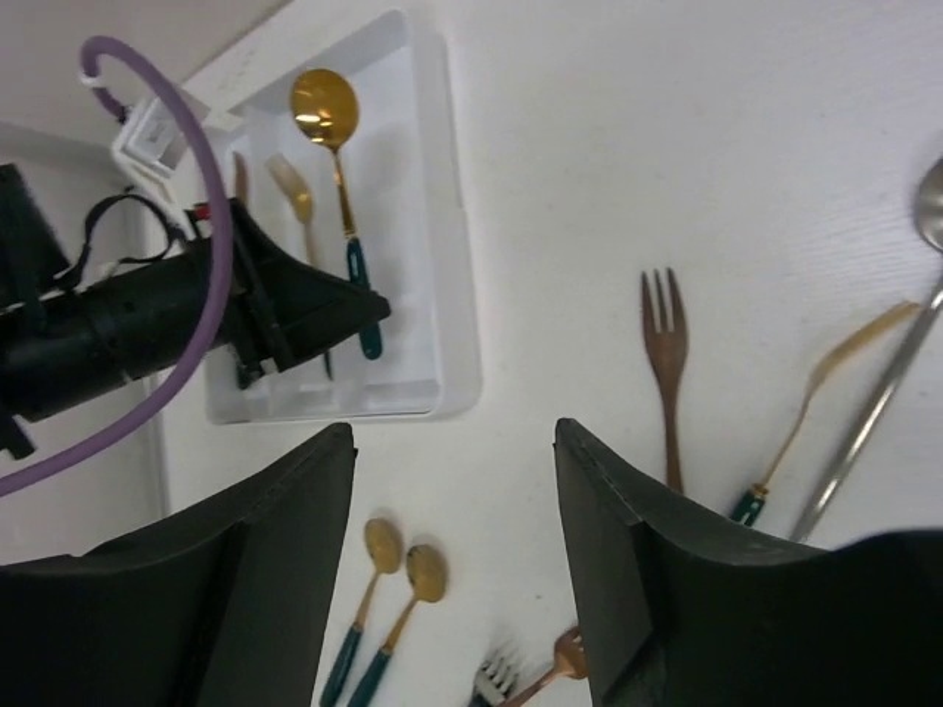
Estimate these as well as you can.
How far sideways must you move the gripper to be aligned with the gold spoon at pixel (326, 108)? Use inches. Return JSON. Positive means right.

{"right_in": -3.1}

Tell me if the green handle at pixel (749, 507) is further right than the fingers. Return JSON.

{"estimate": true}

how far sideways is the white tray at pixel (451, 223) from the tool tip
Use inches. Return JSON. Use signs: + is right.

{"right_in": -0.3}

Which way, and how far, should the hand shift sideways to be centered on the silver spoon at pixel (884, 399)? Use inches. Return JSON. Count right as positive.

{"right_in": 7.5}

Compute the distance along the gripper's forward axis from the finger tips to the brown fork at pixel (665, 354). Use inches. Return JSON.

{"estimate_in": 4.8}

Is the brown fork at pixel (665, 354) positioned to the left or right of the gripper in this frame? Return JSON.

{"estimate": "right"}

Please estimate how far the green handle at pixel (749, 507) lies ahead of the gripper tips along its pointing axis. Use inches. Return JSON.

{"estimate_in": 1.8}

